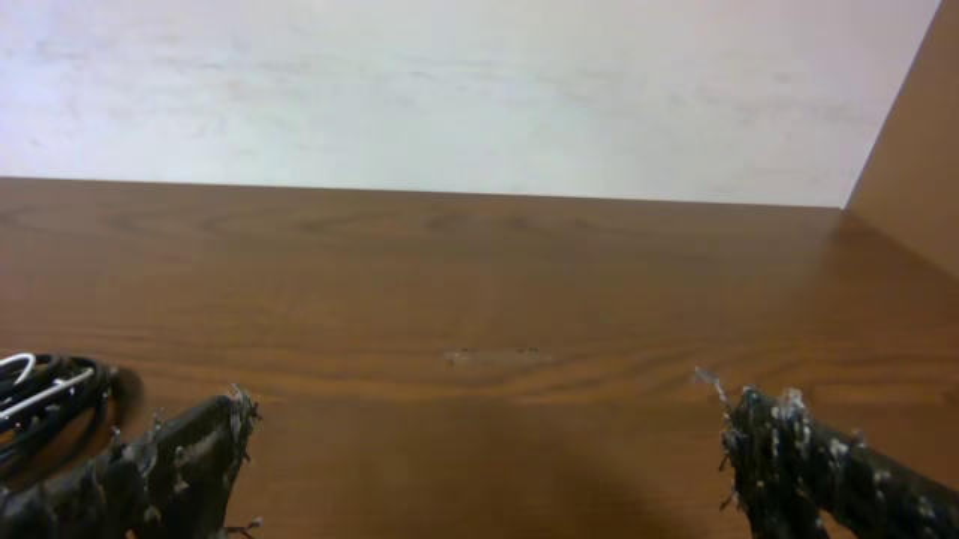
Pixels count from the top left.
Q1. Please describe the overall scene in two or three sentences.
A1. The photo shows a mostly bare brown wood-grain surface with a pale wall behind it and a tan panel on the right. Two dark, worn gripper fingers with frayed tips extend in from the lower corners. A bundle of black and white cables lies at the left edge.

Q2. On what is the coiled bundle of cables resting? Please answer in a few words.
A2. On the wooden surface

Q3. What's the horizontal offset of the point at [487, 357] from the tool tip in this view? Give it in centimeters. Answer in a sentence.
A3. I need to move sideways to line up with the point at [487, 357], and the move is 0.8cm to the right.

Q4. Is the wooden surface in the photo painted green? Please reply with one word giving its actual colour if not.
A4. Brown

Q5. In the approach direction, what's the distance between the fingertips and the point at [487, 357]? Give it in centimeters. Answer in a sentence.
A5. The point at [487, 357] lies ahead of the gripper tips, along the gripper axis, by 22.4cm.

